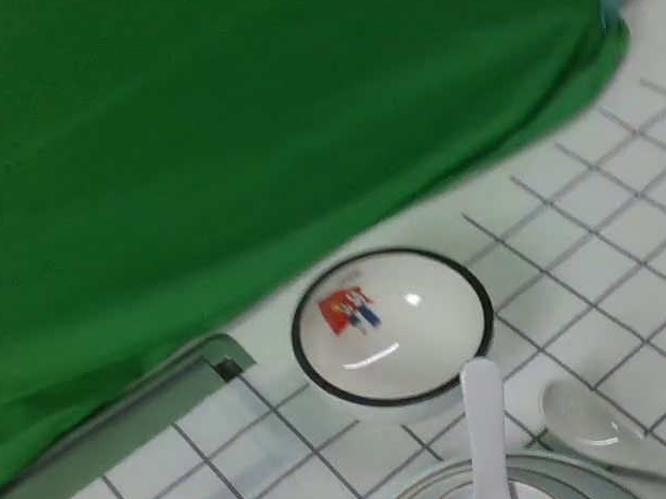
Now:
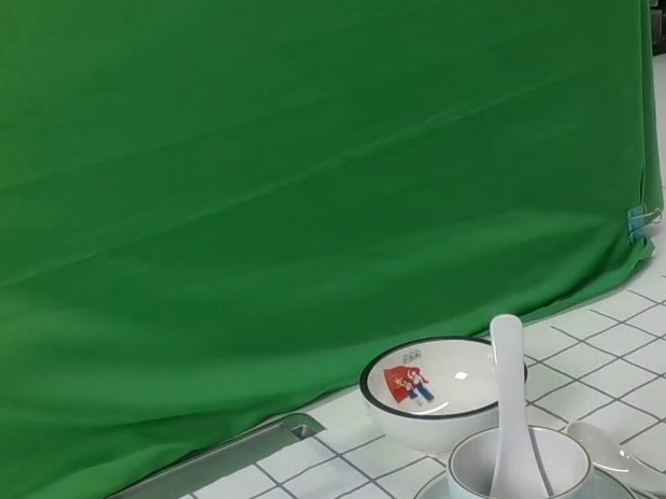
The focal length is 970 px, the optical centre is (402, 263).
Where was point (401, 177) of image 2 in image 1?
[322, 36]
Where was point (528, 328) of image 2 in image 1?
[483, 183]
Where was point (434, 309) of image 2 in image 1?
[371, 177]
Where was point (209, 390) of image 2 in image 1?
[105, 343]
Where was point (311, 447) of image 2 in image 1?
[239, 397]
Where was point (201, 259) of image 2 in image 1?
[66, 201]
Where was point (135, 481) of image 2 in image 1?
[32, 459]
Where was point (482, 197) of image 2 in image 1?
[427, 33]
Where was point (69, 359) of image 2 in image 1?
out of view
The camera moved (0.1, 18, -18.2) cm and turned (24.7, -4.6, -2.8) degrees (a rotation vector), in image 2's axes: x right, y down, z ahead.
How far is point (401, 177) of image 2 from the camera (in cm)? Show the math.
Match in image 1: (322, 36)
Lens distortion: small
Without the rotation = (322, 36) rotated by (-24.7, 4.6, 2.8) degrees = (402, 459)
Parallax in y = 459 - 177 = 282 px
Pixels from centre = 459 - 263 = 196 px
Depth = (focal length * move down - pixels from centre * move ahead) / parallax = (970 * 18 - 196 * (-18.2)) / 282 = (17460 - (-3567.2)) / 282 = 21027.2 / 282 = 74.6 cm
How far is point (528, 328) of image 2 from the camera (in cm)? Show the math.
Match in image 1: (483, 183)
Lens distortion: small
Without the rotation = (483, 183) rotated by (-24.7, 4.6, 2.8) degrees = (564, 624)
Parallax in y = 624 - 328 = 296 px
Pixels from centre = 624 - 263 = 361 px
Depth = (focal length * move down - pixels from centre * move ahead) / parallax = (970 * 18 - 361 * (-18.2)) / 296 = (17460 - (-6570.2)) / 296 = 24030.2 / 296 = 81.2 cm
